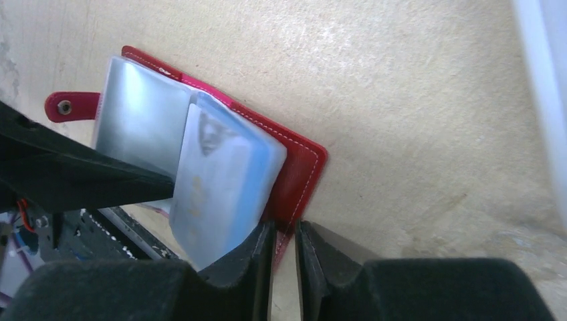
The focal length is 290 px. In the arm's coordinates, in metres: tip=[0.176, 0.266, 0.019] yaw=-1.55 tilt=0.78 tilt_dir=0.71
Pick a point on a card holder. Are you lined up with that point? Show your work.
Card holder: at (71, 106)
Where the gripper would land if it went straight down: (292, 211)
Error right in the picture ≈ -0.150 m
Error up in the picture ≈ 0.053 m
Picture right, in the arm's axes = (cos(yaw), sin(yaw)) = (cos(-1.55), sin(-1.55)) = (0.021, -1.000)
Picture up, in the arm's axes = (-sin(yaw), cos(yaw)) = (1.000, 0.021)
Move = error right × picture right + error up × picture up = -0.150 × (0.021, -1.000) + 0.053 × (1.000, 0.021) = (0.050, 0.151) m
Goal = tip + move = (0.176, 0.266) + (0.050, 0.151) = (0.226, 0.417) m
Distance to move = √(0.050² + 0.151²) = 0.159 m
Lined up (within 0.02 m)? 0.159 ≥ 0.02, so no
